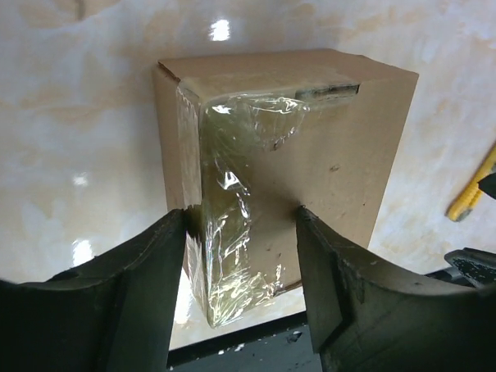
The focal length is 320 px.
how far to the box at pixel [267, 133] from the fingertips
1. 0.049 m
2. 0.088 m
1
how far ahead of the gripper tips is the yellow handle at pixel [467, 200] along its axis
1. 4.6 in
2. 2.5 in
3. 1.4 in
1
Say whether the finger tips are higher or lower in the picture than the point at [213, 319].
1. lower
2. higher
2
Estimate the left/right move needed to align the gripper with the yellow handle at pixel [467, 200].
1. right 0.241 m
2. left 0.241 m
1
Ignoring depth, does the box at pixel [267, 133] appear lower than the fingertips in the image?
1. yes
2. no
2
